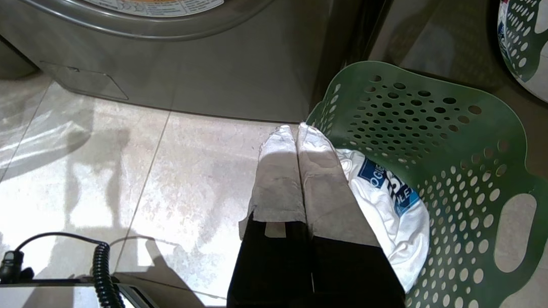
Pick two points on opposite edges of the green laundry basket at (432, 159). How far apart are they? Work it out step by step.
True span ≈ 33.4 cm
Endpoints: (381, 62), (506, 297)
Apparent span = sqrt((506 - 381)^2 + (297 - 62)^2) = 266 px
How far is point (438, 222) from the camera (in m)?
0.591
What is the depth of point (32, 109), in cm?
82.6
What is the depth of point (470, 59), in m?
0.420
